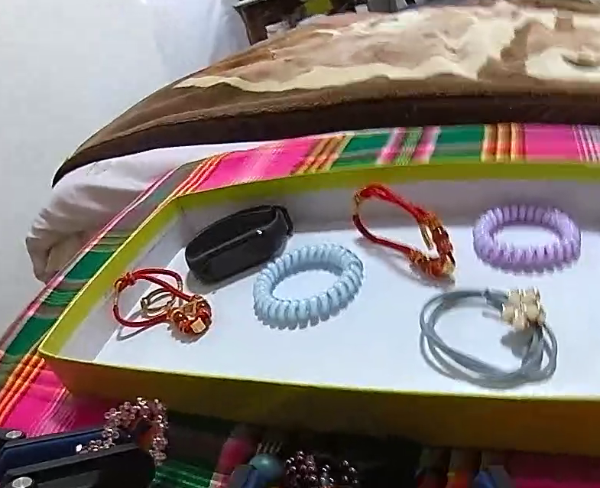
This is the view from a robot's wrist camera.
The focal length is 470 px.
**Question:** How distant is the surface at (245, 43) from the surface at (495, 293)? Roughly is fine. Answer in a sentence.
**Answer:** Between the surface at (495, 293) and the surface at (245, 43), the distance is 2.6 m.

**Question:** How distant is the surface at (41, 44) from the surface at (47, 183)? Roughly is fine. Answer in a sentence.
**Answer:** Between the surface at (47, 183) and the surface at (41, 44), the distance is 0.5 m.

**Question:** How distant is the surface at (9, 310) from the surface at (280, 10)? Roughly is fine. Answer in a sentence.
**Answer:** Between the surface at (280, 10) and the surface at (9, 310), the distance is 2.0 m.

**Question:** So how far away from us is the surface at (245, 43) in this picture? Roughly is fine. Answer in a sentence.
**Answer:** The picture puts the surface at (245, 43) at a depth of 2.4 m.

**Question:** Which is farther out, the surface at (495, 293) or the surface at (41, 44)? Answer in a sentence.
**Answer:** In terms of distance to the camera, between the surface at (495, 293) and the surface at (41, 44) the larger belongs to the surface at (41, 44).

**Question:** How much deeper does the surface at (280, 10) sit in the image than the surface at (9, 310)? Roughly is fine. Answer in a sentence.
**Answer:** The front-to-back separation from the surface at (9, 310) back to the surface at (280, 10) is 1.1 m.

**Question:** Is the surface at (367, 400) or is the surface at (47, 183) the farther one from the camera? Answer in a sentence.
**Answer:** Of the surface at (367, 400) and the surface at (47, 183), the one sitting further away is the surface at (47, 183).

